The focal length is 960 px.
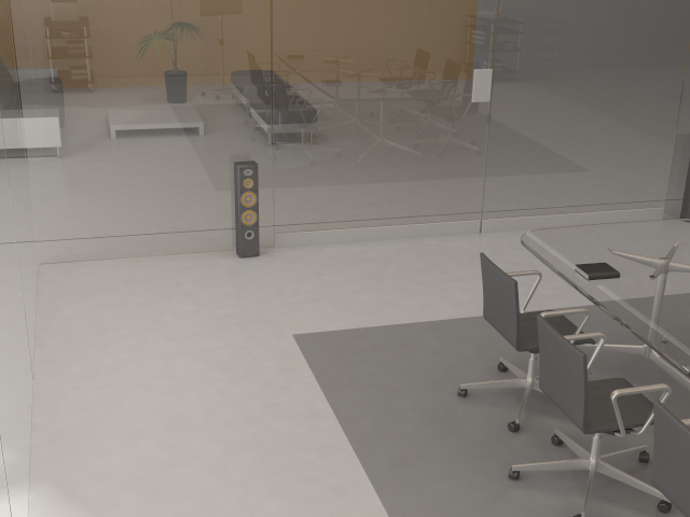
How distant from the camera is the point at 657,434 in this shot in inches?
141

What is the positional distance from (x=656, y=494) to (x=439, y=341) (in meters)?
1.89

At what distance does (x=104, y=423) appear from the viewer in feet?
16.0

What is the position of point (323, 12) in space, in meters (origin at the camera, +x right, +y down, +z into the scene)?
(-0.15, -1.74, 6.86)

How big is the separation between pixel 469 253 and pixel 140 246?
2.47 meters

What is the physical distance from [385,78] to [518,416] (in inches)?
126

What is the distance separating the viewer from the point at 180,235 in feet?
23.4

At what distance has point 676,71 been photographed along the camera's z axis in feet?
25.5

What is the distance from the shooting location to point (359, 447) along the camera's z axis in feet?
15.4

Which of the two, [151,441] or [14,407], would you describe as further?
[151,441]

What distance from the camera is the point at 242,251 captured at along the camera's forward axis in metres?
7.12

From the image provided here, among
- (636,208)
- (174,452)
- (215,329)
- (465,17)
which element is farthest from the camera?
(636,208)

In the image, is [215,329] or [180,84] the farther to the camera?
[180,84]

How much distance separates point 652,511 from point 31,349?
11.2 ft

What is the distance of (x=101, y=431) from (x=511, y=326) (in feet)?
6.97

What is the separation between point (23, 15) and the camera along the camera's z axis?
635 centimetres

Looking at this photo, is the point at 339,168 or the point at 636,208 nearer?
the point at 339,168

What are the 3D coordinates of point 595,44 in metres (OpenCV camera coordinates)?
(1.96, -1.67, 7.51)

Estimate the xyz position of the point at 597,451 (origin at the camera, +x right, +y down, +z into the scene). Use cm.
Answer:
(116, 89, 434)

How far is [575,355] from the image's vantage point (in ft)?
13.0

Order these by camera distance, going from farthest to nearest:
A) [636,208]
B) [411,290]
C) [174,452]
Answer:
1. [636,208]
2. [411,290]
3. [174,452]

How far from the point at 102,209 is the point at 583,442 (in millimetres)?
3867

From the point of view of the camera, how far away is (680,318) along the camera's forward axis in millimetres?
4457
